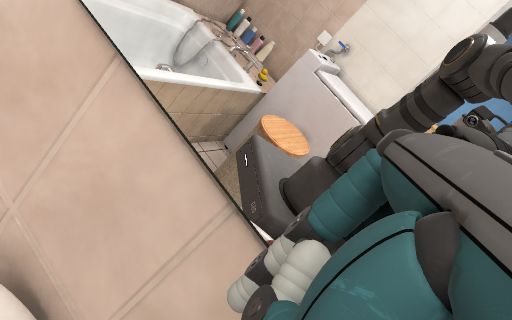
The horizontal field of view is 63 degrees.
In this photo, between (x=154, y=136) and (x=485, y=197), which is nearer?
(x=485, y=197)

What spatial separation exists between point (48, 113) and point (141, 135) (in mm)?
108

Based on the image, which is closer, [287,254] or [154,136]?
[287,254]

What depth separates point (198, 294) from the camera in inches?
12.26

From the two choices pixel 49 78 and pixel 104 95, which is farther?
pixel 49 78

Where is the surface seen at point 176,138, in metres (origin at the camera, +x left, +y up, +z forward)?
(0.058, 0.016, 0.309)

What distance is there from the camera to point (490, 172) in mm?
77

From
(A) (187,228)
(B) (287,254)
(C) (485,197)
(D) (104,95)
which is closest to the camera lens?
(C) (485,197)

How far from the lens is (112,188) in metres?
0.343

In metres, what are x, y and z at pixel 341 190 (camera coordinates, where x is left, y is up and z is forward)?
(-0.025, -0.009, 0.124)

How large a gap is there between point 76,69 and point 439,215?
1.116 feet

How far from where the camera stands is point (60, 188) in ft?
1.218

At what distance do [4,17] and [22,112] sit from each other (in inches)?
3.51

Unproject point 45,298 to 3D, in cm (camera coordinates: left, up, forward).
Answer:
(19.6, -12.9, 39.3)

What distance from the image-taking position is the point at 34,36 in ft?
1.218

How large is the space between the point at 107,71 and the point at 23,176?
0.143m

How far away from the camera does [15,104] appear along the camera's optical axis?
390mm

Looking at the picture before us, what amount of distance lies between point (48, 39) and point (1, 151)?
0.124m

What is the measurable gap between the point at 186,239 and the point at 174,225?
14 millimetres

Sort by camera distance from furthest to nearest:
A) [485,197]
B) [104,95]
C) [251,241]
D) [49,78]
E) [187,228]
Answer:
1. [49,78]
2. [104,95]
3. [187,228]
4. [251,241]
5. [485,197]

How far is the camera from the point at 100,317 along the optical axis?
36.1 centimetres

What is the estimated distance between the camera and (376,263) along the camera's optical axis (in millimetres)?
75

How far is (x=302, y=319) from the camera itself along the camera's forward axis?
85 mm
